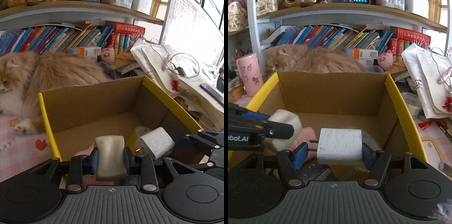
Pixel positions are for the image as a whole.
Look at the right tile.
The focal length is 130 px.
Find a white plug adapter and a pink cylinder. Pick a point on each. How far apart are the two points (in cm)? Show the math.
White plug adapter: pixel (339, 146), depth ~ 12.6 cm
Pink cylinder: pixel (249, 74), depth ~ 38.3 cm
Offset in the image plane ~ 35.1 cm
Depth offset = 38.3 - 12.6 = 25.7 cm
Distance = sqrt(offset in the image plane**2 + depth offset**2) = sqrt(35.1**2 + 25.7**2) = 43.5 cm
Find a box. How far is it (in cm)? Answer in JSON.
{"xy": [403, 106], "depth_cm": 16.1}
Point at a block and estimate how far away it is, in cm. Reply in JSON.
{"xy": [297, 123], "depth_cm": 16.1}
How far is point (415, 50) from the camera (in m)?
0.355
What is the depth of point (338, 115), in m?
0.307
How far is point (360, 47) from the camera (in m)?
0.526
